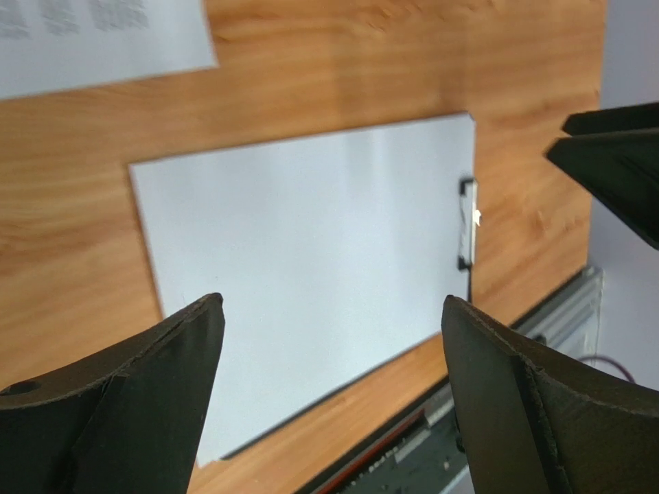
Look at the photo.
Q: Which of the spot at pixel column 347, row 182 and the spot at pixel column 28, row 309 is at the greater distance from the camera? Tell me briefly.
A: Farther: the spot at pixel column 347, row 182
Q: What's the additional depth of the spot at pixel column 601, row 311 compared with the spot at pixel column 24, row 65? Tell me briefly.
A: 545 millimeters farther.
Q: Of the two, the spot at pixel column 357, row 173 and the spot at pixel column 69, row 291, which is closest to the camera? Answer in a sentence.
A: The spot at pixel column 69, row 291 sits closer.
